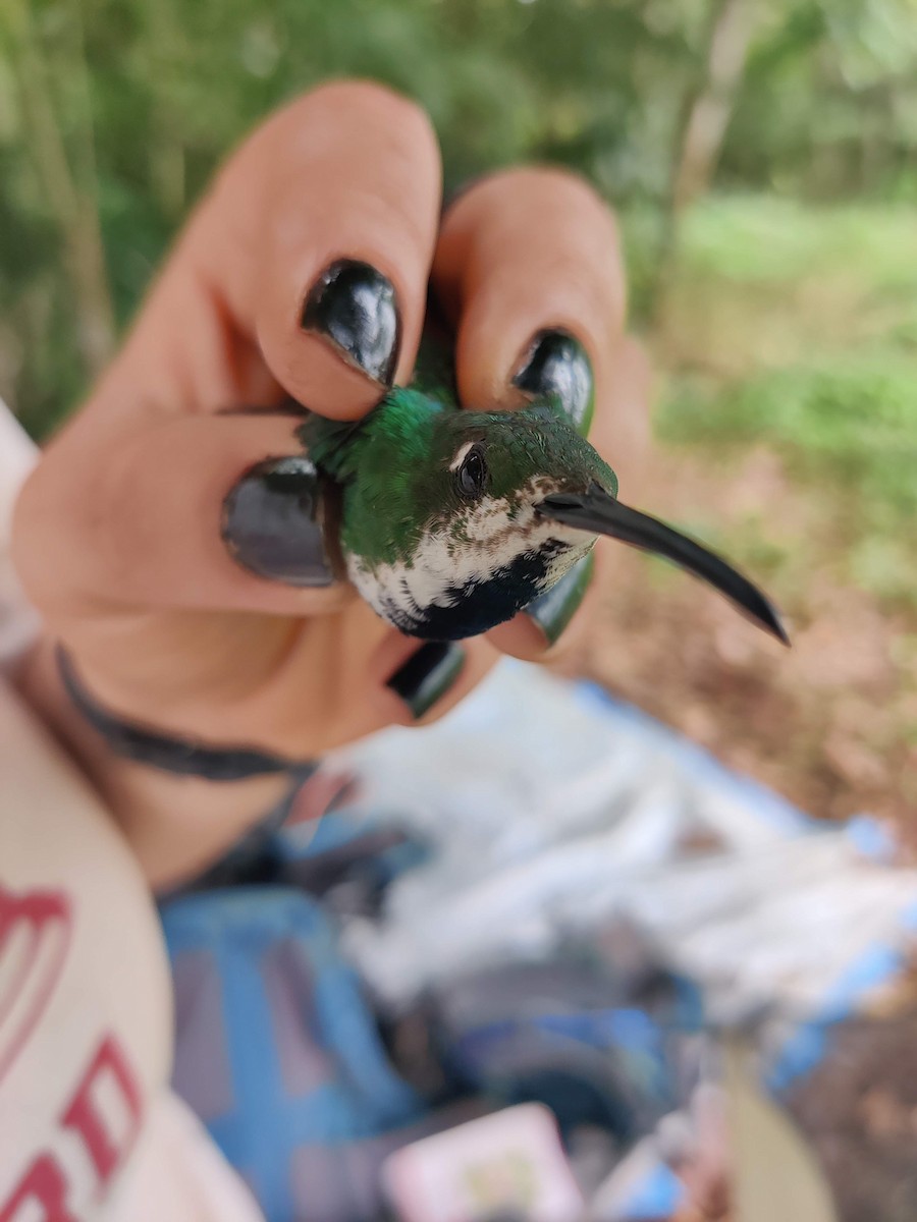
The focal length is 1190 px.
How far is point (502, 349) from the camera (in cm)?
11.2
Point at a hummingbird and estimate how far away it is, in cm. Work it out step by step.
Location: (482, 511)
Endpoints: (310, 456), (775, 610)
Size in pixels = √((775 − 310)² + (610 − 456)²) = 490 px
Actual size ≈ 4.0 cm
Depth = focal length × actual size ÷ size in pixels = 1190 × 4.0 ÷ 490 = 9.7 cm
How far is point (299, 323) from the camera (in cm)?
10.5
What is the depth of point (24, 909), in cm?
13.7
